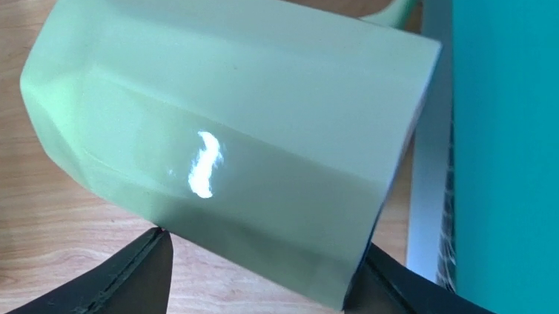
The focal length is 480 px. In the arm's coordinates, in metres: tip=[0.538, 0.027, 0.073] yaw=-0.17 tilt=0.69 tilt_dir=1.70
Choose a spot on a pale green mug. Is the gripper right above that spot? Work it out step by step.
Pale green mug: pixel (233, 162)
Going straight down, the gripper lands at: (285, 197)
Offset right in the image ≈ 0.003 m
Offset up in the image ≈ 0.029 m
Image right, in the arm's axes = (cos(yaw), sin(yaw)) = (cos(-0.17), sin(-0.17)) = (0.986, -0.169)
Image up, in the arm's axes = (-sin(yaw), cos(yaw)) = (0.169, 0.986)
Move = offset right * image right + offset up * image up = 0.003 * (0.986, -0.169) + 0.029 * (0.169, 0.986) = (0.008, 0.028) m
Target = tip + move = (0.538, 0.027) + (0.008, 0.028) = (0.546, 0.055) m
Distance to move = sqrt(0.008^2 + 0.028^2) = 0.029 m
Lined up (within 0.02 m)? 0.029 >= 0.02, so no
